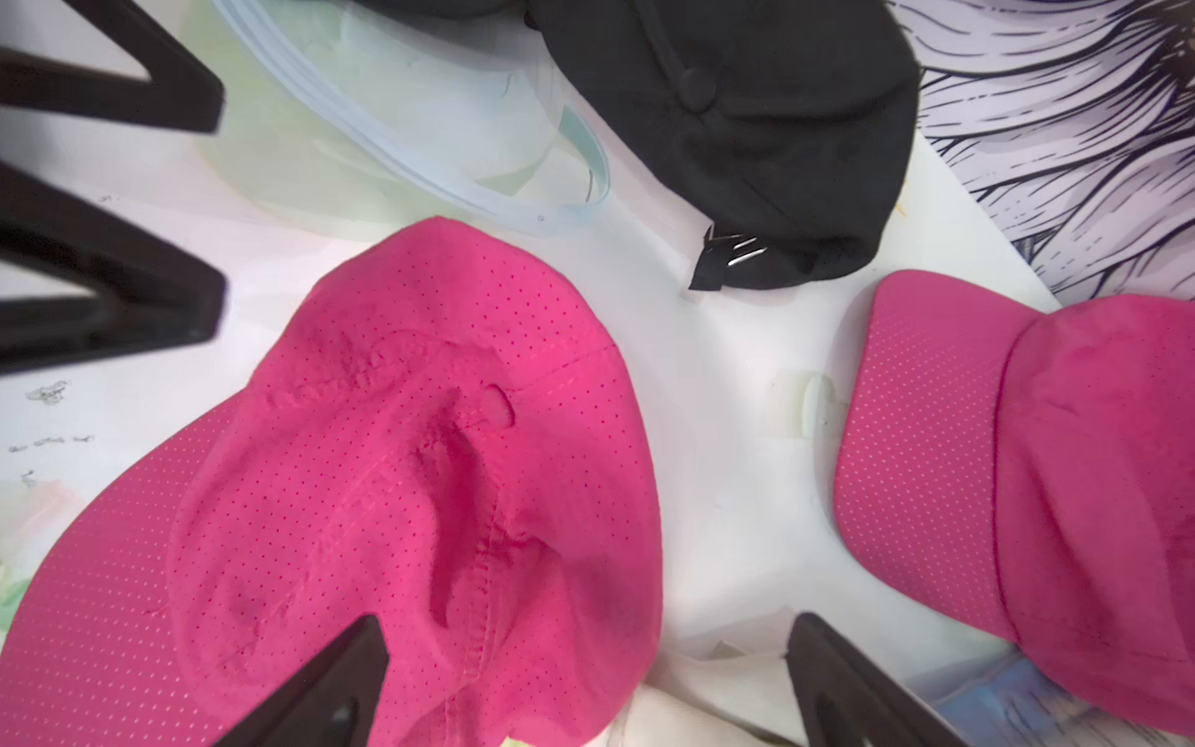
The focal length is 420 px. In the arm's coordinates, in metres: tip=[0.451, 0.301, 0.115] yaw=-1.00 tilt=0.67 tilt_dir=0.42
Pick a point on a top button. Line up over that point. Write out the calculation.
Top button: at (699, 86)
Going straight down, the gripper lands at: (562, 552)
Offset right in the picture ~ 0.049 m
Offset up in the picture ~ 0.179 m
Picture right, in the arm's axes = (cos(yaw), sin(yaw)) = (cos(-1.00), sin(-1.00)) = (0.540, -0.841)
Picture up, in the arm's axes = (-sin(yaw), cos(yaw)) = (0.841, 0.540)
Move = offset right * picture right + offset up * picture up = 0.049 * (0.540, -0.841) + 0.179 * (0.841, 0.540) = (0.177, 0.055) m
Target = tip + move = (0.451, 0.301) + (0.177, 0.055) = (0.628, 0.356) m
Distance to move = sqrt(0.177**2 + 0.055**2) = 0.185 m
Lined up already (within 0.02 m)? 0.185 >= 0.02, so no
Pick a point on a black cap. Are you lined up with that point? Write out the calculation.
Black cap: at (761, 97)
Going straight down, the gripper lands at: (562, 552)
Offset right in the picture ~ 0.074 m
Offset up in the picture ~ 0.177 m
Picture right, in the arm's axes = (cos(yaw), sin(yaw)) = (cos(-1.00), sin(-1.00)) = (0.540, -0.841)
Picture up, in the arm's axes = (-sin(yaw), cos(yaw)) = (0.841, 0.540)
Move = offset right * picture right + offset up * picture up = 0.074 * (0.540, -0.841) + 0.177 * (0.841, 0.540) = (0.189, 0.033) m
Target = tip + move = (0.451, 0.301) + (0.189, 0.033) = (0.640, 0.334) m
Distance to move = sqrt(0.189**2 + 0.033**2) = 0.192 m
Lined up (within 0.02 m)? 0.192 >= 0.02, so no
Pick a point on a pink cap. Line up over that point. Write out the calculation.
Pink cap: at (417, 478)
Going straight down, the gripper lands at: (562, 552)
Offset right in the picture ~ -0.053 m
Offset up in the picture ~ 0.030 m
Picture right, in the arm's axes = (cos(yaw), sin(yaw)) = (cos(-1.00), sin(-1.00)) = (0.540, -0.841)
Picture up, in the arm's axes = (-sin(yaw), cos(yaw)) = (0.841, 0.540)
Move = offset right * picture right + offset up * picture up = -0.053 * (0.540, -0.841) + 0.030 * (0.841, 0.540) = (-0.003, 0.061) m
Target = tip + move = (0.451, 0.301) + (-0.003, 0.061) = (0.448, 0.362) m
Distance to move = sqrt((-0.003)**2 + 0.061**2) = 0.061 m
Lined up already (within 0.02 m)? 0.061 >= 0.02, so no
